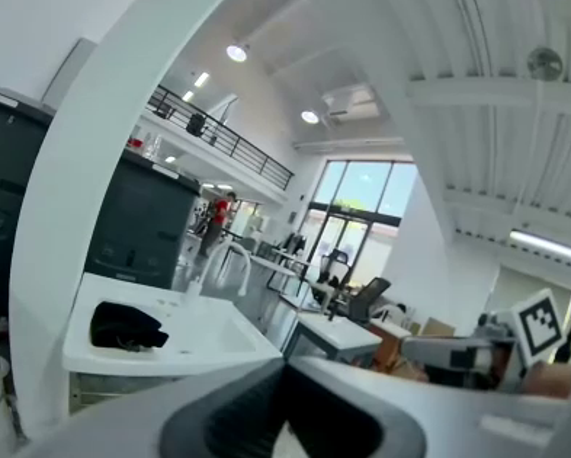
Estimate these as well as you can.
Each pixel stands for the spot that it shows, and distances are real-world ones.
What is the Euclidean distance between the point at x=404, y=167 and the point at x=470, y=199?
Just about 3337 millimetres.
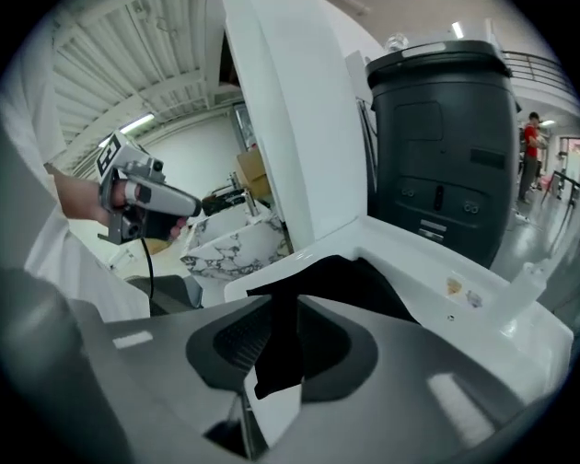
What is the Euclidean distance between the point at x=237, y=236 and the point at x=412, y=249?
Just about 601 millimetres.
